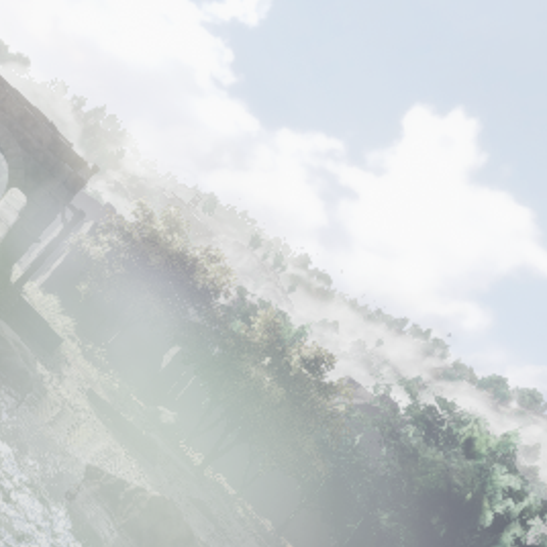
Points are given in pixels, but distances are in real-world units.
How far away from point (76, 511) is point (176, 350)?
28061 mm

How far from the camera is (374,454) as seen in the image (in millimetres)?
53054

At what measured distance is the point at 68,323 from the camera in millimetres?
36193

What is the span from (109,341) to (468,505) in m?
19.5

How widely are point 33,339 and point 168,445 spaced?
914cm

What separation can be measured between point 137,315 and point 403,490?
15.9 m

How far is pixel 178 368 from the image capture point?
4434 cm

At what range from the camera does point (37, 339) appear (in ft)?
78.4

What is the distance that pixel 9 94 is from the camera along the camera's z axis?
74.7 ft

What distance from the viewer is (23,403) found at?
19117mm

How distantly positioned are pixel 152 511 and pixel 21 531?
10.8 ft

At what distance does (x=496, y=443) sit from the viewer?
37473 millimetres

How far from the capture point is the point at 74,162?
23.9m

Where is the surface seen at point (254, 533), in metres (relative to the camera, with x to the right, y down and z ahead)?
(-1.28, 11.62, 30.96)

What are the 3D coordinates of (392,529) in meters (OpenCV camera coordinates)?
(5.30, 12.51, 35.56)

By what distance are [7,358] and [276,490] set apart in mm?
34675

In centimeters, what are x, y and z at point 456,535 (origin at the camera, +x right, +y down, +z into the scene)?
(808, 1234, 3504)

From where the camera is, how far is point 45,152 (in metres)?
23.4
